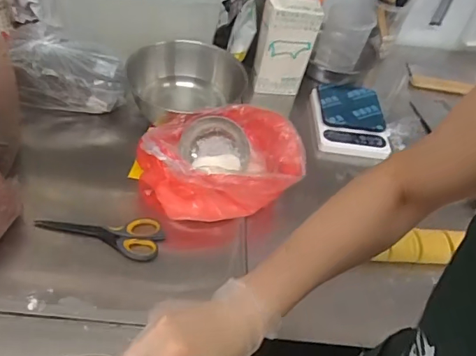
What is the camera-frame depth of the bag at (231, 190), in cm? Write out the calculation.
Edges: (139, 180), (304, 148)
Real size across the line of sight ≈ 27.3 cm
Size in pixels = √((304 - 139)² + (180 - 148)²) = 168 px
Focal length ≈ 470 px
Distance from the camera = focal length × real size / size in pixels = 470 × 27.3 / 168 = 76.4 cm
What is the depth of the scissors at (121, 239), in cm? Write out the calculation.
Edges: (37, 227), (160, 224)
Real size across the line of sight ≈ 19.1 cm
Size in pixels = √((160 - 37)² + (227 - 224)²) = 123 px
Distance from the camera = focal length × real size / size in pixels = 470 × 19.1 / 123 = 73.0 cm
